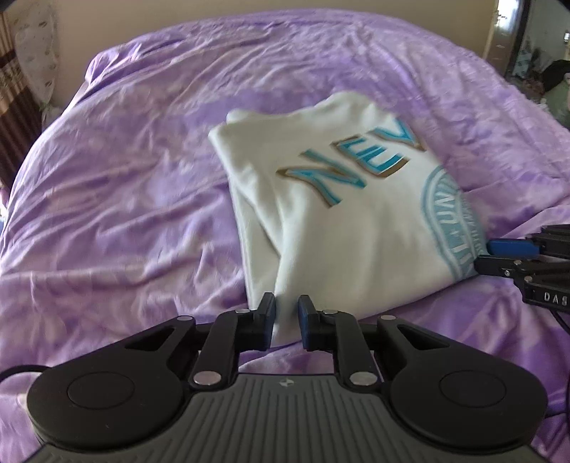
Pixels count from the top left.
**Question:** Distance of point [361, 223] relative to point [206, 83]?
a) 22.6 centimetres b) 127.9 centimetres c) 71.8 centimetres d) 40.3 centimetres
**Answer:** d) 40.3 centimetres

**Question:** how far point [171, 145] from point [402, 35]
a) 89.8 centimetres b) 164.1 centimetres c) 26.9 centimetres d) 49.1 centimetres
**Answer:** a) 89.8 centimetres

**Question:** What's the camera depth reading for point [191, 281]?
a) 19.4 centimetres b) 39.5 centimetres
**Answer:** a) 19.4 centimetres

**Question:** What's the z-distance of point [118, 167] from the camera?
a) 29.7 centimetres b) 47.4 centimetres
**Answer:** a) 29.7 centimetres

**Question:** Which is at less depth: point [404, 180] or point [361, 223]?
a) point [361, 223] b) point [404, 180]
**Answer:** a) point [361, 223]

